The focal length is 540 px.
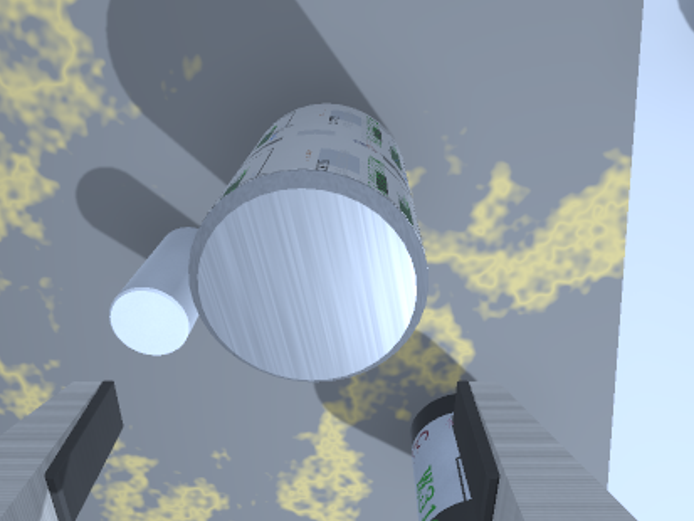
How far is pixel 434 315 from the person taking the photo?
0.964 feet

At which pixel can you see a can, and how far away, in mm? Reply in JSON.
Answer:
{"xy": [313, 251], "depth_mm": 157}

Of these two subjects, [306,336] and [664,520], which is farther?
[664,520]

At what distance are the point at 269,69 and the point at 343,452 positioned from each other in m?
0.231

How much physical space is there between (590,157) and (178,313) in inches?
7.80

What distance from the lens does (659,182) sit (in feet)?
0.846

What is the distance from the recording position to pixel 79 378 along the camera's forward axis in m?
0.321

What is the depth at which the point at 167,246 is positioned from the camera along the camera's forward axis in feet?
0.833

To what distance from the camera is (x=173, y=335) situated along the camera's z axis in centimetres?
22.6

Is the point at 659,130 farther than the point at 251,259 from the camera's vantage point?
Yes

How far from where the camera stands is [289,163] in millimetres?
157

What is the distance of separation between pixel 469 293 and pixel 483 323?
0.021 m

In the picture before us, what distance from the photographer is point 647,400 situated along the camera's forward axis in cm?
31.6

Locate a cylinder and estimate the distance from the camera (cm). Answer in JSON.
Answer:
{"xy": [158, 299], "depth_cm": 21.9}

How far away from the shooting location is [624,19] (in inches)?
8.93

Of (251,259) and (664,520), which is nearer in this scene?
(251,259)

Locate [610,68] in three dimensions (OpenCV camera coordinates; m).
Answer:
(0.115, -0.084, 0.235)

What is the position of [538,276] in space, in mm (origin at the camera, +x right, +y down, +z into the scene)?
(99, 8, 282)

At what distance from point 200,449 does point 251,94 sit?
0.734 feet
